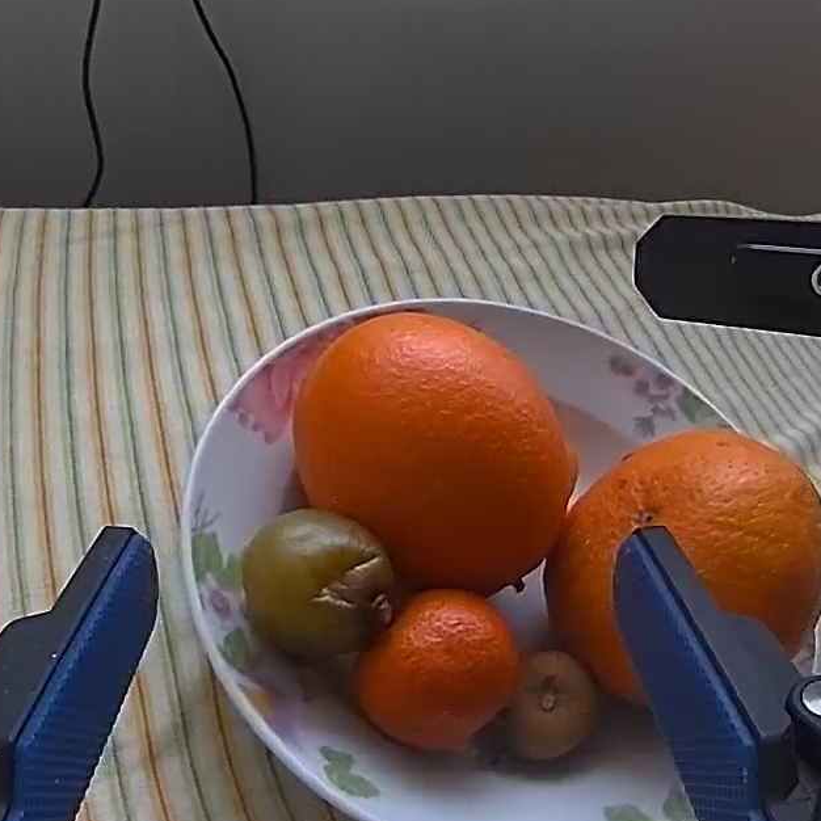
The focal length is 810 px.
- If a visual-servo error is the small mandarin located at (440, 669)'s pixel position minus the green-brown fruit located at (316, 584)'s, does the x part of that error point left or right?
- right
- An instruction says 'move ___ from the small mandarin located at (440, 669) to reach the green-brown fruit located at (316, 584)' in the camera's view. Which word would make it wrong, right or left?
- right
